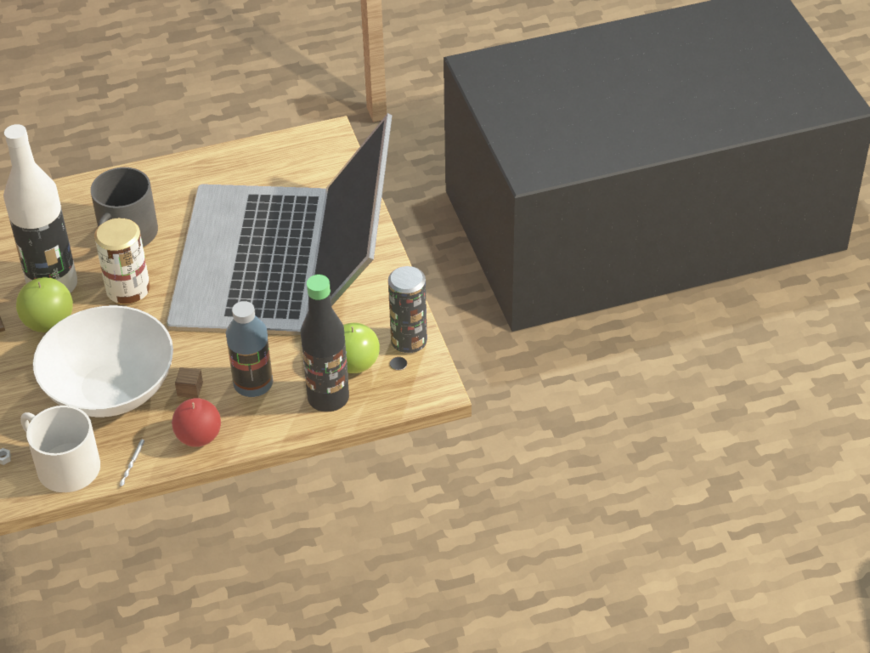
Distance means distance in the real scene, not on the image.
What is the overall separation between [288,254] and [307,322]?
32.6 centimetres

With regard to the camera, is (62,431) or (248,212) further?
(248,212)

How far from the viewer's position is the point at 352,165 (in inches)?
109.45

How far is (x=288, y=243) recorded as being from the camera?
2770 millimetres

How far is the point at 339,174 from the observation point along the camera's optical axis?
281.9 cm

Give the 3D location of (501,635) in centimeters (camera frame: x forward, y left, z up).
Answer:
(330.5, -12.2, -56.4)

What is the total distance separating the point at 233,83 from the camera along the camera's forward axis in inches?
172.76

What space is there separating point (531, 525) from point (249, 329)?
114.0 cm

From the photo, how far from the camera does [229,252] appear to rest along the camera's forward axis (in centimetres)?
275.9

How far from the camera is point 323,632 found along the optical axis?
10.881 ft

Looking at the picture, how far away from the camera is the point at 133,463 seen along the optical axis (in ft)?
8.196

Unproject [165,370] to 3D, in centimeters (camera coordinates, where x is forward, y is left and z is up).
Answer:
(256.4, 38.2, -6.2)

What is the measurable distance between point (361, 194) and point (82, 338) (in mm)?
458

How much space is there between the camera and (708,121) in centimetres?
367.0

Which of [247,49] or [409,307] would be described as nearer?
[409,307]

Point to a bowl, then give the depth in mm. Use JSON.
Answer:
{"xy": [104, 360], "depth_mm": 2622}

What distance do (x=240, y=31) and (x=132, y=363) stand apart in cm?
206.9
